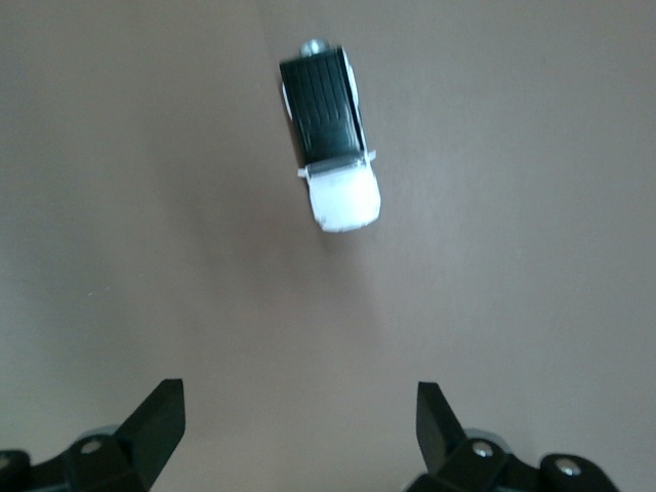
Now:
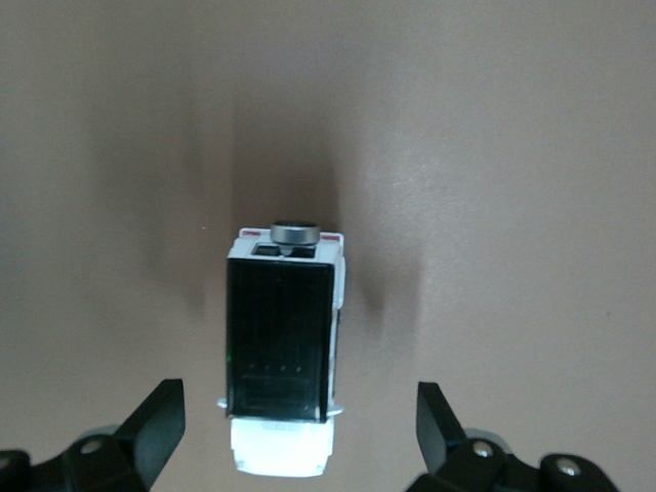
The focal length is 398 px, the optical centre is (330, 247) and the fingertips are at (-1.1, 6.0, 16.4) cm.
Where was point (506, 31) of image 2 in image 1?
out of view
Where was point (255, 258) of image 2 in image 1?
[294, 60]
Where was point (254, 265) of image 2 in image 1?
[294, 64]
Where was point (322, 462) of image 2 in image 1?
[376, 205]
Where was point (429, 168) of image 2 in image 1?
out of view
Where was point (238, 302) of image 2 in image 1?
[291, 90]
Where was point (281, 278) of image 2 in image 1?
[311, 66]
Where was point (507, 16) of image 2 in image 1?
out of view
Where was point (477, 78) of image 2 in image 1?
out of view
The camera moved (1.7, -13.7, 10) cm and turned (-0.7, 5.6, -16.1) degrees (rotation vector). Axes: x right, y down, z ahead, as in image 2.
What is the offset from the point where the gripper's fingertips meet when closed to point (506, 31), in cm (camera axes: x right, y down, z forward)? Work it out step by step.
Same point in image 1: out of view, so can't triangulate
Depth ≈ 18.8 cm
Right of the camera ≈ 8.4 cm
Down from the camera ≈ -10.4 cm
From the fingertips = (right, down, depth) − fingertips = (8.4, -10.4, 18.8) − (-1.1, 6.0, 16.4) = (9.5, -16.4, 2.4) cm
Between the fingers? no
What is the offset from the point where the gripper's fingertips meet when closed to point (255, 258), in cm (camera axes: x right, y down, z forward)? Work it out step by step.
Same point in image 1: (294, 60)
Lens distortion: small
Corrected for the turn = (294, 60) rotated by (0.7, -5.6, 16.1) degrees = (310, 45)
Parallax in y = 45 − 258 = -213 px
Pixels from centre = 45 − 247 = -202 px
Depth = (focal length × move down − pixels from centre × move ahead) / parallax = (398 × (-13.7) − (-202) × 10) / (-213) = (-5452.6 − (-2020)) / (-213) = -3432.6 / (-213) = 16.1 cm
Right of the camera = (x − centre x) × depth / focal length = (255 − 330) × 16.1 / 398 = -3.0 cm
Down from the camera = (y − centre y) × depth / focal length = (258 − 247) × 16.1 / 398 = 0.4 cm
From the fingertips = (right, down, depth) − fingertips = (-3.0, 0.4, 16.1) − (-1.1, 6.0, 16.4) = (-1.9, -5.6, -0.3) cm
Between the fingers? no
